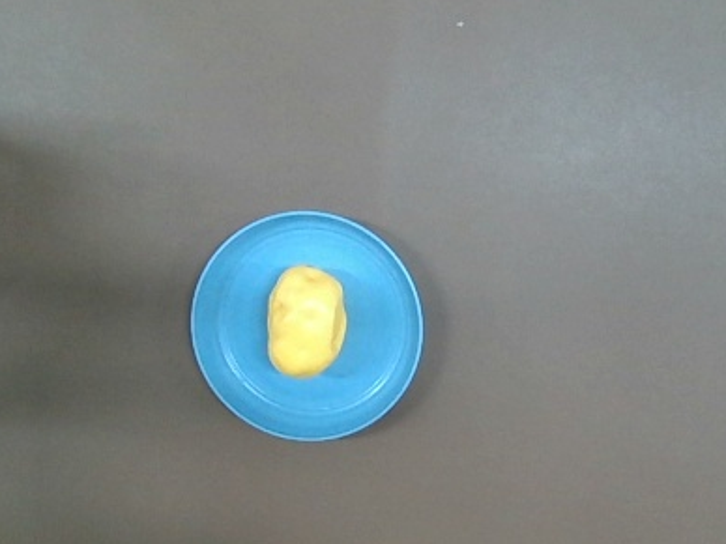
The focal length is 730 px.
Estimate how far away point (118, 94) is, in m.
0.617
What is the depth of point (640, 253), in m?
0.623
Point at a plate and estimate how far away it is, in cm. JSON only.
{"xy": [333, 404], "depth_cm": 64.4}
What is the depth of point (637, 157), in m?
0.610
